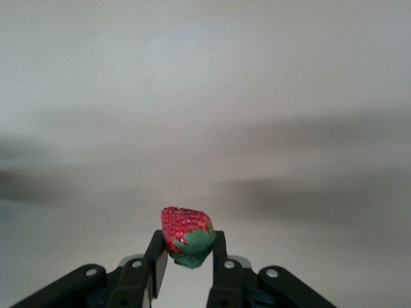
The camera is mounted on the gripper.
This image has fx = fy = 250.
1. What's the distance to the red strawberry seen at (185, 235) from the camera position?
6 inches.
